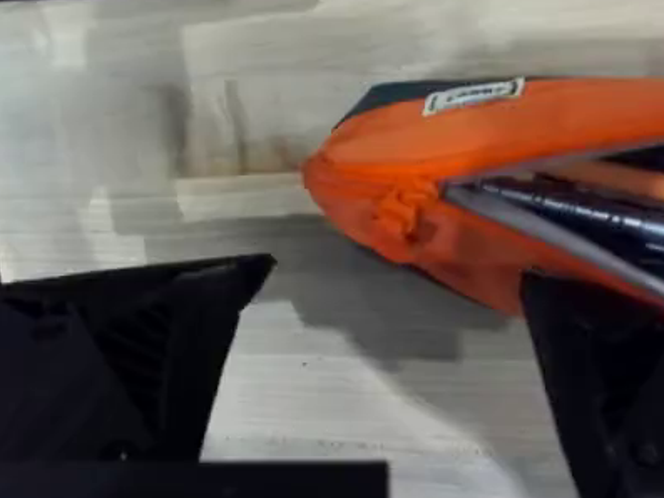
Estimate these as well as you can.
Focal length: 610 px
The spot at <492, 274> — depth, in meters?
That's 0.199 m.
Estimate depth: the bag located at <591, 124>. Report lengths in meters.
Roughly 0.176 m.
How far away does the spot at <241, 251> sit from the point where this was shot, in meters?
The camera is 0.311 m from the spot at <241, 251>.
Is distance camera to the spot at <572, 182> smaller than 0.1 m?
No.
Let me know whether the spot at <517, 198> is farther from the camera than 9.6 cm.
Yes.
